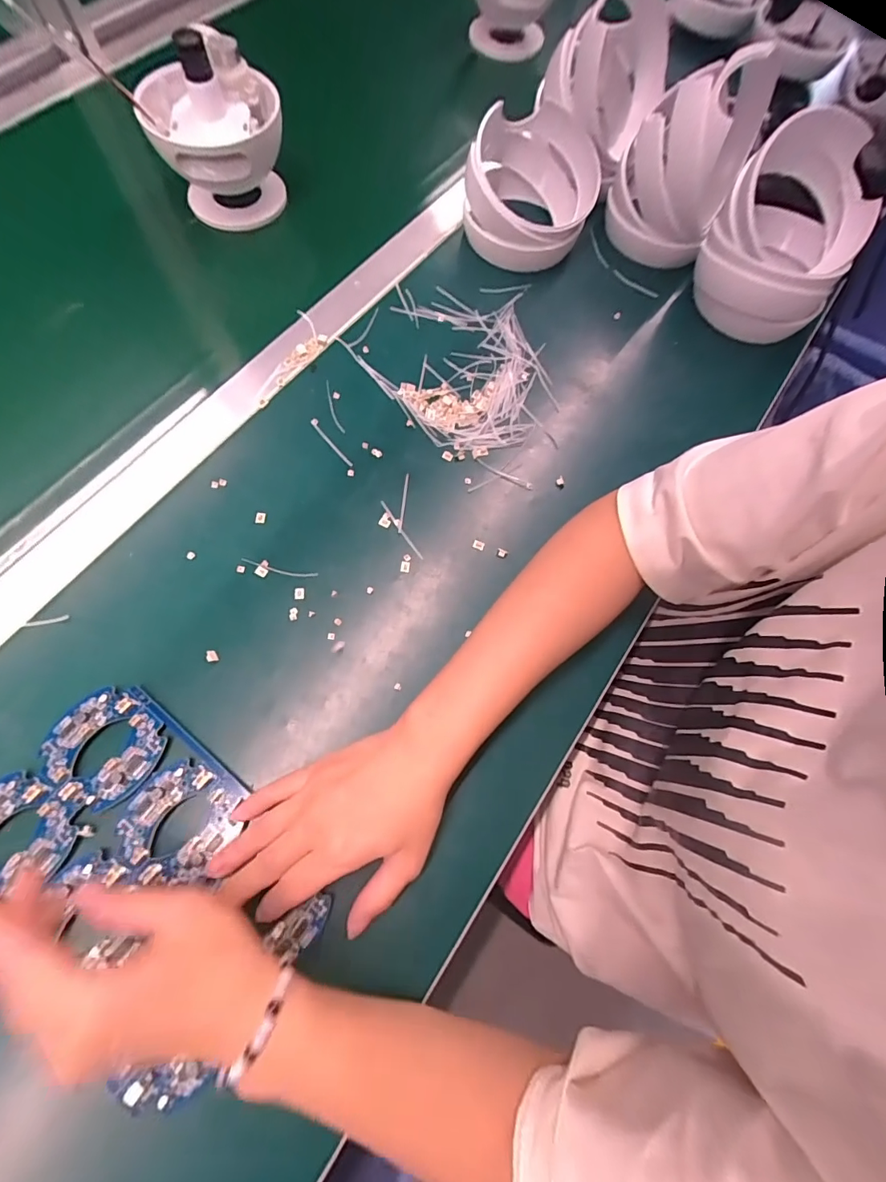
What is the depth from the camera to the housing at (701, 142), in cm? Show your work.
Opposite edges: (758, 42), (638, 264)
Actual span across the view ≈ 22.6 cm
Span in pixels = sqrt((758 - 638)^2 + (264 - 42)^2) = 252 px
Focal length ≈ 470 px
Depth = focal length * actual span / span in pixels = 470 * 22.6 / 252 = 42.2 cm
